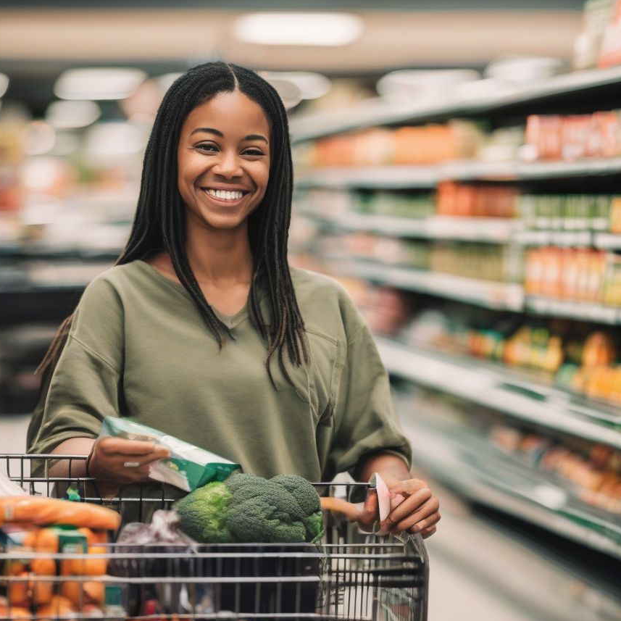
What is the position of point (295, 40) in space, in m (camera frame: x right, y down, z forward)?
(-0.16, -2.86, 10.69)

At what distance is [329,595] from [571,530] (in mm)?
3037

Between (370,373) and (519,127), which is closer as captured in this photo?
(370,373)

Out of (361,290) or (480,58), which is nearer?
(361,290)

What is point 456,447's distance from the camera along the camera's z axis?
559cm

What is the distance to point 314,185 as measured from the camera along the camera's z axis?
9.15m

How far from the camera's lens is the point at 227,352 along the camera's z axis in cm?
174

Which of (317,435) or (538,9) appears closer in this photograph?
(317,435)

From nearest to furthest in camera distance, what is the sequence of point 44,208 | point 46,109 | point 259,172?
point 259,172
point 44,208
point 46,109

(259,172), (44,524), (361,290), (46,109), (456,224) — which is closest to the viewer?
(44,524)

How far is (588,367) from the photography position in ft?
14.7

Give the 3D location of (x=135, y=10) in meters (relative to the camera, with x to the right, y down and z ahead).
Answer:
(-1.53, -2.62, 8.80)

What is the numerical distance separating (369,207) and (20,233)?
10.9 ft

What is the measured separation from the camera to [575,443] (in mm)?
4842

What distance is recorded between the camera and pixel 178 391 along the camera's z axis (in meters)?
1.71

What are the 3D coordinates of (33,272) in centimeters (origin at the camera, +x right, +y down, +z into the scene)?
(-221, -31, 800)

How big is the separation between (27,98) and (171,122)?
1819cm

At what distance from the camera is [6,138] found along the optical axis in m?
15.0

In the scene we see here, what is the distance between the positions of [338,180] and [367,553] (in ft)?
22.3

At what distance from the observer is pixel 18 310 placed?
7769 millimetres

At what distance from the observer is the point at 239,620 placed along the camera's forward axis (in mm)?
1260

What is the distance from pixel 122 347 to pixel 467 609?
2907mm

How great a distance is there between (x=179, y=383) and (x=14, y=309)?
6.40 meters
